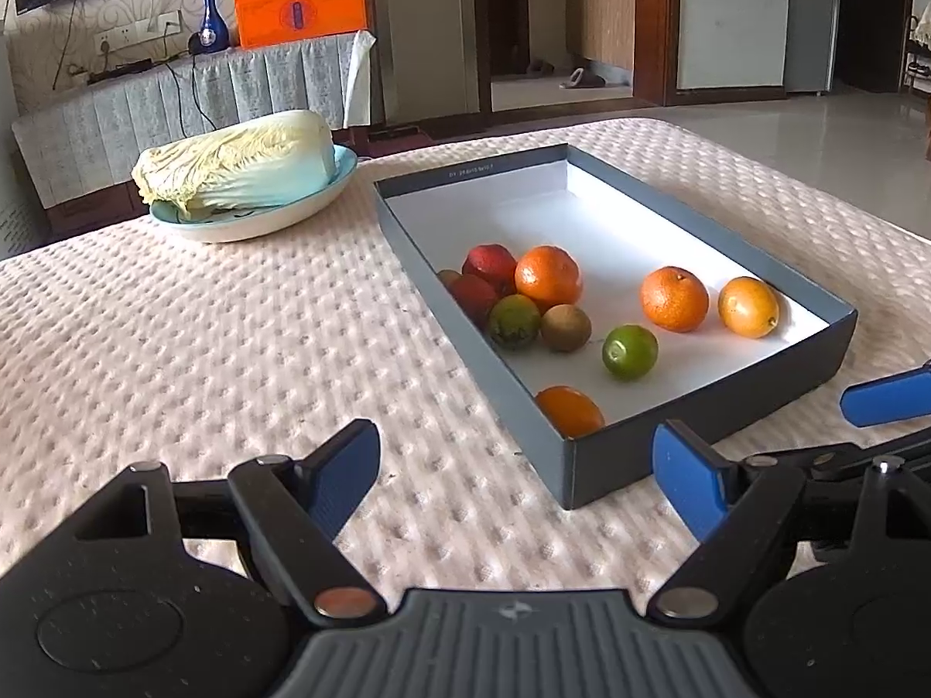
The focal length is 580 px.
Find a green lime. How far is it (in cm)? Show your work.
Location: (630, 353)
Edge pixels: (609, 372), (650, 331)
Size in pixels = sqrt((650 - 609)^2 + (372 - 331)^2) = 58 px
Actual size: about 2.9 cm
Distance = focal length * actual size / size in pixels = 580 * 2.9 / 58 = 29.0 cm
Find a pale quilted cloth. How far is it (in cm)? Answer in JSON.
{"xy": [172, 368], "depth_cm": 30.7}
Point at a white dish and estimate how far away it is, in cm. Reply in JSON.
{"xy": [303, 202], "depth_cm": 44.6}
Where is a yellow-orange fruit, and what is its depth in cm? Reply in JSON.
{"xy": [750, 306], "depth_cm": 29.9}
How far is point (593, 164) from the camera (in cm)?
46.3
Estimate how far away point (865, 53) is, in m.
3.38
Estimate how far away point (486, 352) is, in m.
0.25
